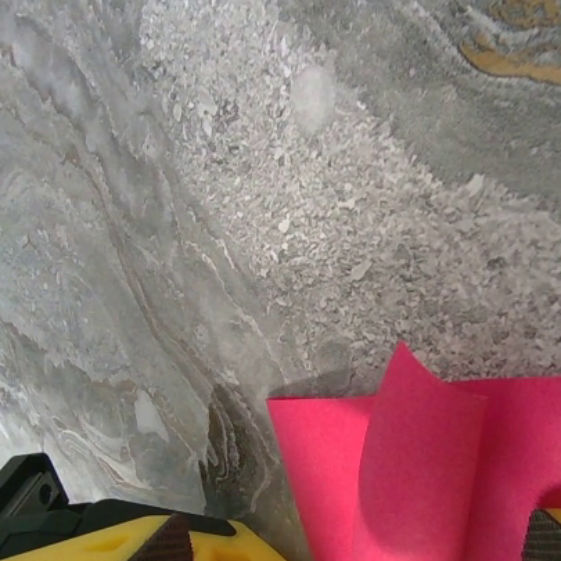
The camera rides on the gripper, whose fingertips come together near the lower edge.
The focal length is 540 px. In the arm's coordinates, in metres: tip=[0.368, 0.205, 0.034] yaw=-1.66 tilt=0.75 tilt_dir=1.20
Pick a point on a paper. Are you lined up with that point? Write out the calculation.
Paper: at (421, 478)
Going straight down, the gripper lands at: (411, 501)
Error right in the image ≈ 0.002 m
Error up in the image ≈ 0.005 m
Image right, in the arm's axes = (cos(yaw), sin(yaw)) = (cos(-1.66), sin(-1.66)) = (-0.089, -0.996)
Image up, in the arm's axes = (-sin(yaw), cos(yaw)) = (0.996, -0.089)
Move = error right × image right + error up × image up = 0.002 × (-0.089, -0.996) + 0.005 × (0.996, -0.089) = (0.005, -0.002) m
Goal = tip + move = (0.368, 0.205) + (0.005, -0.002) = (0.373, 0.203) m
Length of the move = √(0.005² + (-0.002)²) = 0.005 m
Lined up (within 0.02 m)? 0.005 < 0.02, so yes
